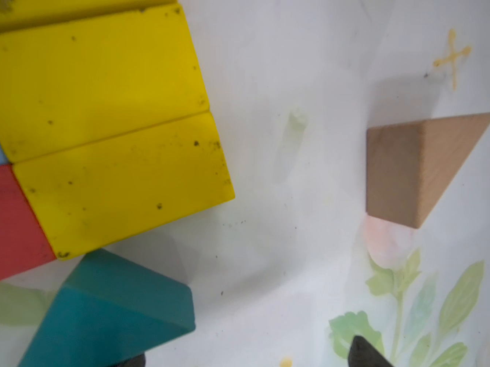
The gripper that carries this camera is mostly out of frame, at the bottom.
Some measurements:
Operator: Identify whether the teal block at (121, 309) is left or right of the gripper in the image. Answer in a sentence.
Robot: Relative to the end effector, the teal block at (121, 309) falls on the left.
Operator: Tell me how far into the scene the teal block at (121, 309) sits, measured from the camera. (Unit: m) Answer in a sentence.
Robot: As far as I can tell, the teal block at (121, 309) is 0.073 metres from the camera.
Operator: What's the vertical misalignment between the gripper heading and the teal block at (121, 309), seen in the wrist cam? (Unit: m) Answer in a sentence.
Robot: To bring the jaws onto the teal block at (121, 309) vertically in the wrist view, the gripper should travel 0.031 metres up.
